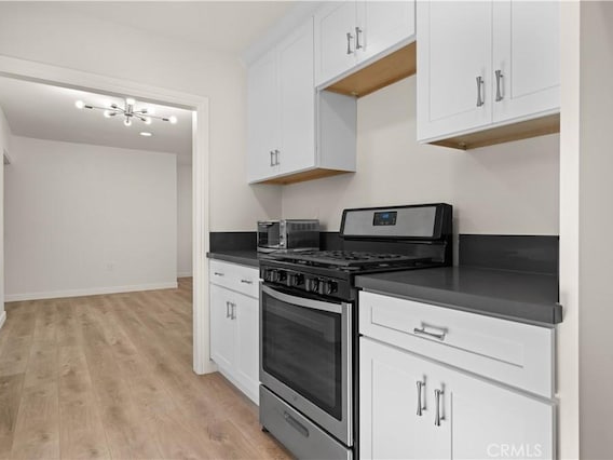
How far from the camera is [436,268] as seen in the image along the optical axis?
170 centimetres

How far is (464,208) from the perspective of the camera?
1795 millimetres

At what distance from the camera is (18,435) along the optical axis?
2102 millimetres

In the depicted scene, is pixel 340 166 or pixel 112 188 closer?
pixel 340 166

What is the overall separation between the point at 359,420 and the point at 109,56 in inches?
104

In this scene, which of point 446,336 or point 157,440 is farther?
point 157,440

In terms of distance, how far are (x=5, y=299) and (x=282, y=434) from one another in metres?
5.99

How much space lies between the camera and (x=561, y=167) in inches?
34.4

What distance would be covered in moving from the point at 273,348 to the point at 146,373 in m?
1.49

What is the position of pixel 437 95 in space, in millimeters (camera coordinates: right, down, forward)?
(524, -536, 1532)

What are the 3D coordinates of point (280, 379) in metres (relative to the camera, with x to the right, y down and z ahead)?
(-0.13, 0.73, 1.91)

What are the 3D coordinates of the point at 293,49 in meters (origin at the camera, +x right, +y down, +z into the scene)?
(-0.08, -1.16, 2.49)

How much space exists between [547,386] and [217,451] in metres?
1.59

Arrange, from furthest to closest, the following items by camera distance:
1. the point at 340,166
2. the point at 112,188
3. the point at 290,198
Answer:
the point at 112,188, the point at 290,198, the point at 340,166

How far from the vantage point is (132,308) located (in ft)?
17.7

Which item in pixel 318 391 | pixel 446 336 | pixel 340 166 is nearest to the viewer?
pixel 446 336

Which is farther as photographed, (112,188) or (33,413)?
(112,188)

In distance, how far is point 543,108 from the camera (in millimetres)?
1191

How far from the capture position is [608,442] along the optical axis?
37.2 inches

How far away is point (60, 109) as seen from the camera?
463 cm

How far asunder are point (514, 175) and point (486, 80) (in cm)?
45

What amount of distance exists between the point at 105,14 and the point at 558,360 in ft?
9.73

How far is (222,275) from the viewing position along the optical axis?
270 cm
